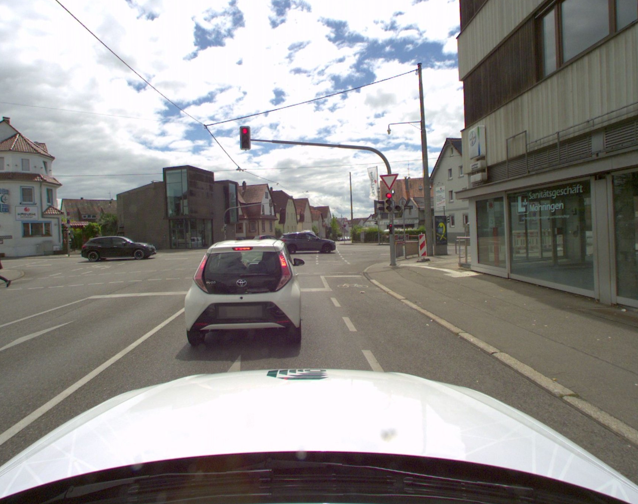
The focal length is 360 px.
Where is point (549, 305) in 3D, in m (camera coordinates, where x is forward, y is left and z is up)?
(7.02, -4.14, -0.94)

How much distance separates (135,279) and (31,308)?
17.2ft

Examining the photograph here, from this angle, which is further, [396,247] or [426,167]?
[426,167]

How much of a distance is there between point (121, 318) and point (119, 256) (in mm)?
19693

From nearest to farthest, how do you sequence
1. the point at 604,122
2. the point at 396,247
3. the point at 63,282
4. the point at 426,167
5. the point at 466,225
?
the point at 604,122
the point at 466,225
the point at 63,282
the point at 396,247
the point at 426,167

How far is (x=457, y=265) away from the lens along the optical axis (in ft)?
45.8

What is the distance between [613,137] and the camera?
649cm

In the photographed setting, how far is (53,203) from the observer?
118ft

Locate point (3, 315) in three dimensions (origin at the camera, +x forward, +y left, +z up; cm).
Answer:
(763, 707, -140)

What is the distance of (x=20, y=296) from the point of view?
1066 cm

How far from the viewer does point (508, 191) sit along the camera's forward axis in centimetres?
979

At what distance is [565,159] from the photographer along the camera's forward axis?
7.37 metres

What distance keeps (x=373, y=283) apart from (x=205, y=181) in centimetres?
3799

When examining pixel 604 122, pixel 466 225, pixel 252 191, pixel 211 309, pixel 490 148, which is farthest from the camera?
pixel 252 191

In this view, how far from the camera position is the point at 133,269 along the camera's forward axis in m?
18.7

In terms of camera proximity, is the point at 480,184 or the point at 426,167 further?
the point at 426,167

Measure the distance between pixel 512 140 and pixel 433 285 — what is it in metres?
4.05

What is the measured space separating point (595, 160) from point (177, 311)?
8114 millimetres

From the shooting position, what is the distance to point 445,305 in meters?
7.59

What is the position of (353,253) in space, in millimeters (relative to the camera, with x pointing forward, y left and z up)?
(27265, -2455, -59)

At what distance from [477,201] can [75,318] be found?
11127mm

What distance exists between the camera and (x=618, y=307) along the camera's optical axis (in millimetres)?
6639

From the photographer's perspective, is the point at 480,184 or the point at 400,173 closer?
the point at 480,184
